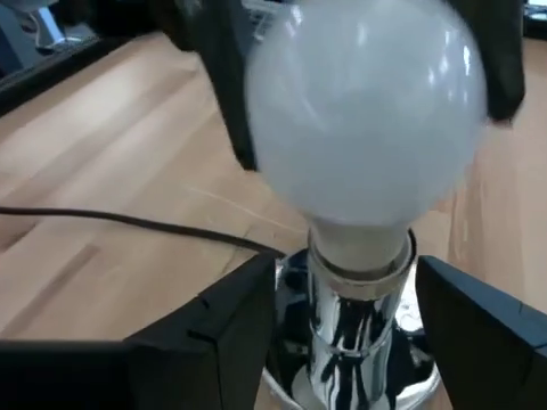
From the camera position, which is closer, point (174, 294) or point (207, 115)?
point (174, 294)

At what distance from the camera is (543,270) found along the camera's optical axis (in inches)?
7.93

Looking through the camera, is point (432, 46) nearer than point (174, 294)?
Yes

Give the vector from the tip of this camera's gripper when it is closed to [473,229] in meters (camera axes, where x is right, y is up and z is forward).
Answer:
(0.109, 0.004, 0.120)

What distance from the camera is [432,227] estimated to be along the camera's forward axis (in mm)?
232

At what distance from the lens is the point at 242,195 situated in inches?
10.51

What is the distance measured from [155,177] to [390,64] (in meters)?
0.249

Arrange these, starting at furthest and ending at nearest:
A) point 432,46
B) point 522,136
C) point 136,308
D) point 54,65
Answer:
point 54,65 → point 522,136 → point 136,308 → point 432,46

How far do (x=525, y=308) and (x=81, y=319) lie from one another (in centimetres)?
20.9

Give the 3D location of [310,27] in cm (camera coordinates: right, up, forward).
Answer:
(0.7, 3.3, 6.8)

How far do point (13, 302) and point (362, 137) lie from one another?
0.754ft

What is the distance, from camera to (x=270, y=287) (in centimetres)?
9.4

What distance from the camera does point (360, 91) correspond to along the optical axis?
0.065 meters

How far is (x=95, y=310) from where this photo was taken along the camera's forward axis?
0.687ft

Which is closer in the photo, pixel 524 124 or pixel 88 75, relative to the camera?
pixel 524 124

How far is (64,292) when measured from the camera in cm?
22.0

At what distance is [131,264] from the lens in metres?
0.231

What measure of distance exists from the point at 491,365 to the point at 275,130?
2.34 inches

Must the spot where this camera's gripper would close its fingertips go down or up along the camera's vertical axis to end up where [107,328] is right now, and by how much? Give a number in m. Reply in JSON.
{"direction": "down", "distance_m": 0.044}

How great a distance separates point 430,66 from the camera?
0.064 m

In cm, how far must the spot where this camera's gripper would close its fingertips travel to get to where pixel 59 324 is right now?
17.1

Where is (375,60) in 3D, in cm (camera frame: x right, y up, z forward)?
(1.8, 2.6, 6.4)

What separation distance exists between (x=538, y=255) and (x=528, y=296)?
34 millimetres

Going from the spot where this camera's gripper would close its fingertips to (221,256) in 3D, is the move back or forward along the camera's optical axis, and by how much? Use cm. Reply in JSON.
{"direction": "forward", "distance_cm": 12.1}

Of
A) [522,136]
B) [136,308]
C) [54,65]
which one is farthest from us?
[54,65]

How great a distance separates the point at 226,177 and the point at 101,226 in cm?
8.9

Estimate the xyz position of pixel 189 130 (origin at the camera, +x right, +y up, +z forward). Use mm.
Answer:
(-71, 65, 329)
